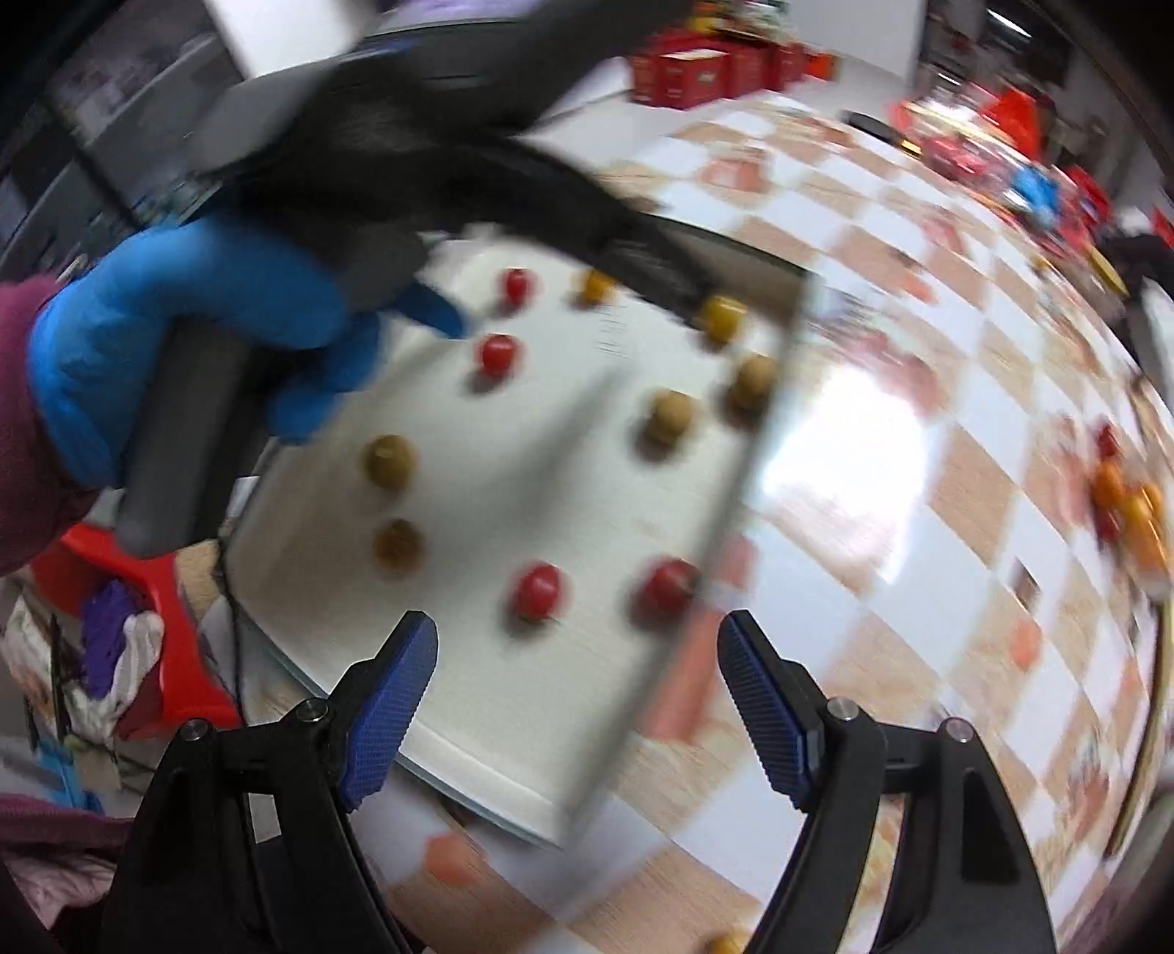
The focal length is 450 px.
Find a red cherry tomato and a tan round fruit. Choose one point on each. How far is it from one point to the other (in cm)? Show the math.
Red cherry tomato: at (540, 588), depth ≈ 17.6 cm
Tan round fruit: at (389, 461), depth ≈ 20.0 cm
Offset across the image ≈ 9.1 cm
Depth offset = 20.0 − 17.6 = 2.4 cm
Total distance = √(offset across the image² + depth offset²) = √(9.1² + 2.4²) = 9.4 cm
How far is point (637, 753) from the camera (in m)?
0.161
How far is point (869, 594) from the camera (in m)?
0.169
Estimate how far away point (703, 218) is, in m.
0.263
